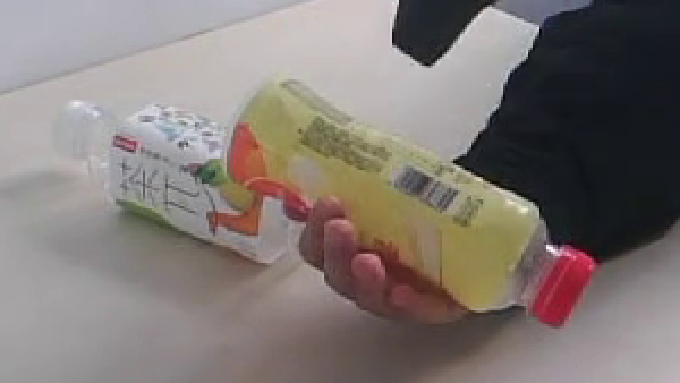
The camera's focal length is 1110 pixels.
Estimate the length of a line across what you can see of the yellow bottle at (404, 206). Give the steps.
True size ≈ 18.4 cm
Edge pixels: (236, 119), (578, 297)
Apparent size = √((578 − 236)² + (297 − 119)²) = 386 px
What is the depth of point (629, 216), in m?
0.712
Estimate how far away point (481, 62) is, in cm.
96.6
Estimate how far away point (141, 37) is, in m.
0.905
